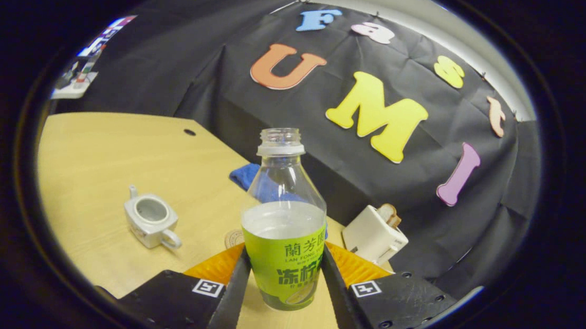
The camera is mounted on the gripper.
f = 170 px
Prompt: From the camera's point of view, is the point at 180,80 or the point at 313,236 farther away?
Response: point at 180,80

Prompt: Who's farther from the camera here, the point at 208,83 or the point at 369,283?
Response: point at 208,83

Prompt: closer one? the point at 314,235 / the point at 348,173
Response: point at 314,235

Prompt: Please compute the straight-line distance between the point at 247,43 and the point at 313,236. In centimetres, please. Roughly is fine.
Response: 115

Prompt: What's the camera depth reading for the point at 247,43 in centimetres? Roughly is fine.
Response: 76

